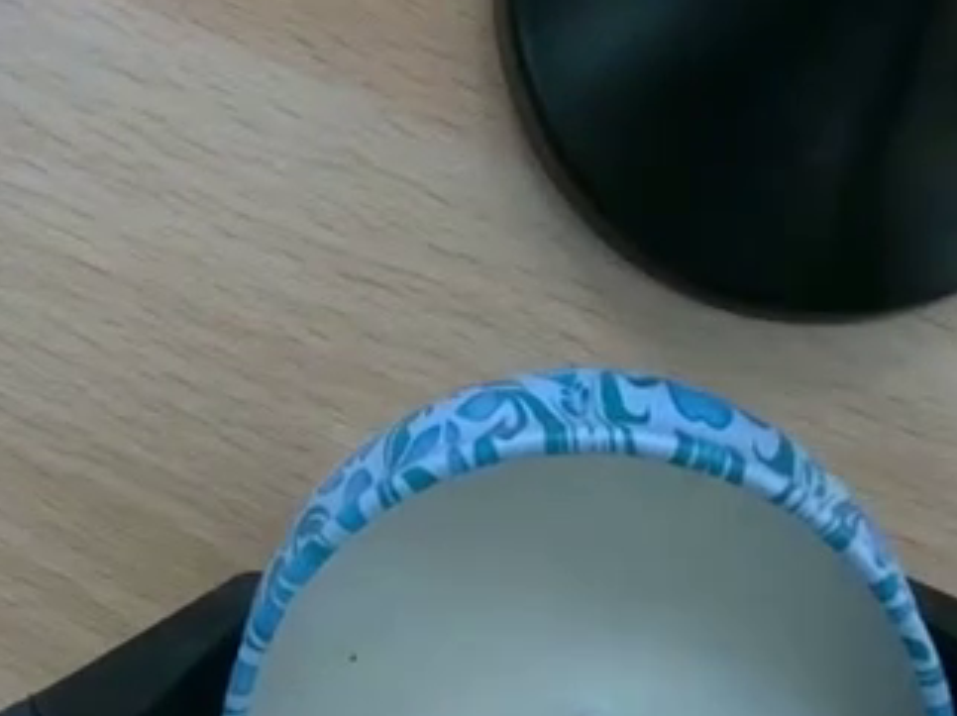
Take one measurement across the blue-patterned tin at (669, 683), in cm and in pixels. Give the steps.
Actual span ≈ 6.0 cm
Edges: (230, 683), (946, 683)
Span in pixels = 946 - 230 = 716 px
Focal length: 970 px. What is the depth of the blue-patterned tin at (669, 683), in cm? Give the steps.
Distance = focal length × actual span / span in pixels = 970 × 6.0 / 716 = 8.1 cm
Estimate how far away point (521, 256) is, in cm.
10.6
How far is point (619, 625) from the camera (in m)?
0.083
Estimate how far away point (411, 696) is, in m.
0.085
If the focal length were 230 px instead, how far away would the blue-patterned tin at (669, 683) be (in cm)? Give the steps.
Distance = focal length × actual span / span in pixels = 230 × 6.0 / 716 = 1.9 cm
